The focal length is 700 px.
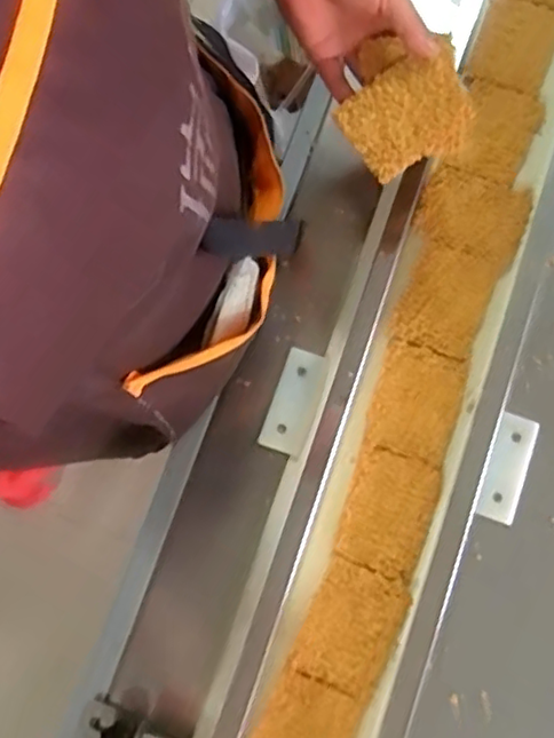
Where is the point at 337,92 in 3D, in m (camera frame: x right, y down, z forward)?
(0.048, -0.208, 0.506)

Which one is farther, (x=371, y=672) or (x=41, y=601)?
(x=41, y=601)

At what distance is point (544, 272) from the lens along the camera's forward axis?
0.569 m

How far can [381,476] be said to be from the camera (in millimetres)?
558

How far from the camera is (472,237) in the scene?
57.3 centimetres

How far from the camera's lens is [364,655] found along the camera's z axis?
0.537 meters

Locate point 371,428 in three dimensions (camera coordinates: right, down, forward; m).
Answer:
(0.080, 0.046, 0.564)

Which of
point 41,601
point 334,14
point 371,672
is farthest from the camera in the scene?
point 41,601

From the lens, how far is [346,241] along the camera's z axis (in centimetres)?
68.6

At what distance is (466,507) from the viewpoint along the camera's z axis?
55.4 centimetres

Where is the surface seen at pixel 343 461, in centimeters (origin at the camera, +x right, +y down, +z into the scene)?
(5.8, 7.2, 56.6)

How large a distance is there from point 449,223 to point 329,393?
17.6 centimetres

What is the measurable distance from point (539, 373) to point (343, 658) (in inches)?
10.60

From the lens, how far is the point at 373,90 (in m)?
0.490

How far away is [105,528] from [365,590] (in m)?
0.885

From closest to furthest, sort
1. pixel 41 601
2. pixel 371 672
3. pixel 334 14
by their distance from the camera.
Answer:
1. pixel 334 14
2. pixel 371 672
3. pixel 41 601

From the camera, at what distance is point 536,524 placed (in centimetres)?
54.1

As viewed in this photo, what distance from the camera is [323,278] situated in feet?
2.266

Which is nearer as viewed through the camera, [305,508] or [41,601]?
[305,508]

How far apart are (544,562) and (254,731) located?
251 mm

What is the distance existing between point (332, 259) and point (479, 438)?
0.239 meters

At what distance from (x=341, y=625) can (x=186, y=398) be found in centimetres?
20.9
